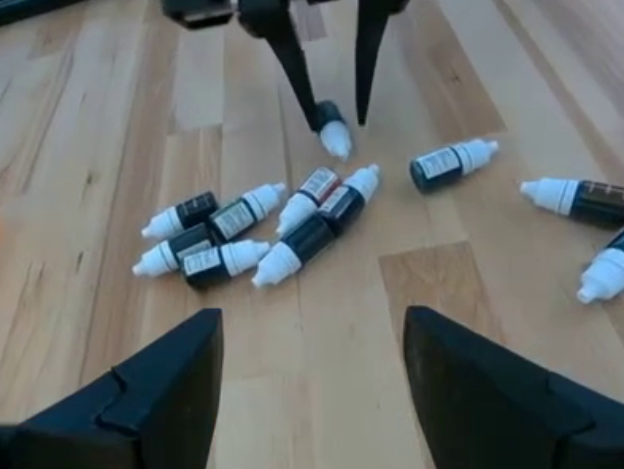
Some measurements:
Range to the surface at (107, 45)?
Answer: Close to 0.50 metres.
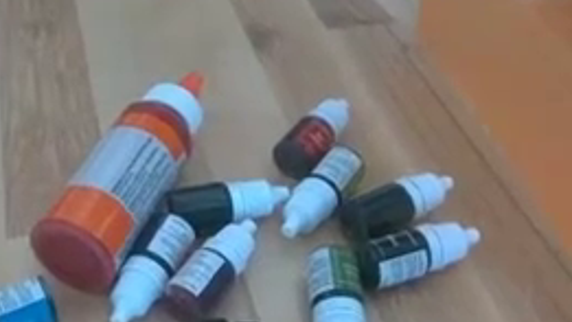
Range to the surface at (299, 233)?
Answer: Close to 0.28 metres.
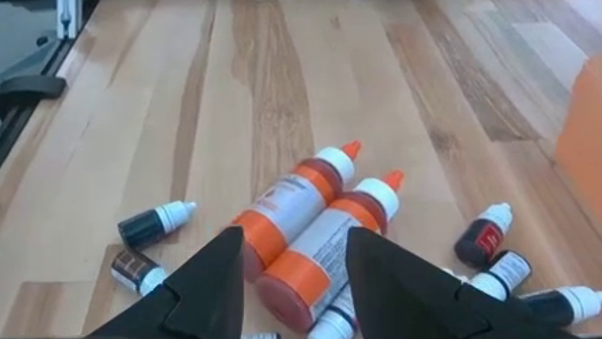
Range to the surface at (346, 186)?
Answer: Close to 0.31 metres.
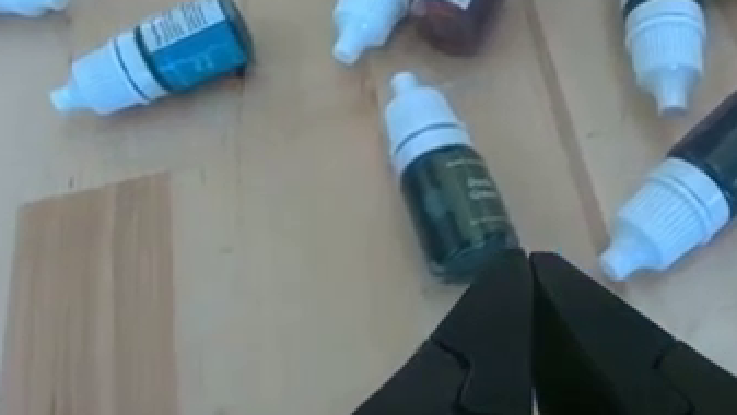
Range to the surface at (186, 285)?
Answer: Close to 0.16 metres.
